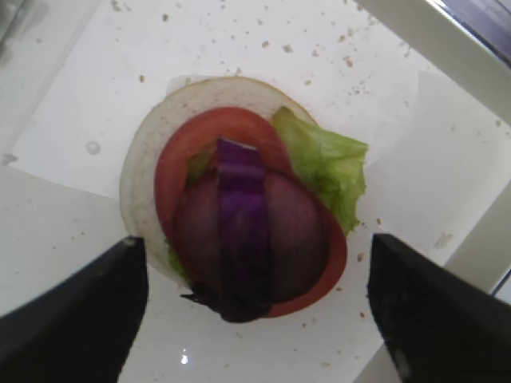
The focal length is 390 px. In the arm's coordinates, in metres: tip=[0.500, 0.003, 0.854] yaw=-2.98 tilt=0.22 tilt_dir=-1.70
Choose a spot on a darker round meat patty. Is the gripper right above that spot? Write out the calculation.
Darker round meat patty: at (296, 232)
Going straight down, the gripper lands at: (256, 249)
Offset right in the picture ≈ 0.015 m
Offset up in the picture ≈ 0.005 m
Picture right, in the arm's axes = (cos(yaw), sin(yaw)) = (cos(-2.98), sin(-2.98)) = (-0.987, -0.161)
Picture up, in the arm's axes = (-sin(yaw), cos(yaw)) = (0.161, -0.987)
Move = offset right × picture right + offset up × picture up = 0.015 × (-0.987, -0.161) + 0.005 × (0.161, -0.987) = (-0.014, -0.007) m
Goal = tip + move = (0.500, 0.003) + (-0.014, -0.007) = (0.486, -0.004) m
Distance to move = √((-0.014)² + (-0.007)²) = 0.016 m
Lined up (within 0.02 m)? 0.016 < 0.02, so yes
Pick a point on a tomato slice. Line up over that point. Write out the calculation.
Tomato slice: at (192, 144)
Going straight down, the gripper lands at: (256, 249)
Offset right in the picture ≈ -0.023 m
Offset up in the picture ≈ 0.034 m
Picture right, in the arm's axes = (cos(yaw), sin(yaw)) = (cos(-2.98), sin(-2.98)) = (-0.987, -0.161)
Picture up, in the arm's axes = (-sin(yaw), cos(yaw)) = (0.161, -0.987)
Move = offset right × picture right + offset up × picture up = -0.023 × (-0.987, -0.161) + 0.034 × (0.161, -0.987) = (0.028, -0.030) m
Goal = tip + move = (0.500, 0.003) + (0.028, -0.030) = (0.528, -0.027) m
Distance to move = √(0.028² + (-0.030)²) = 0.041 m
Lined up before moving (within 0.02 m)? 0.041 ≥ 0.02, so no
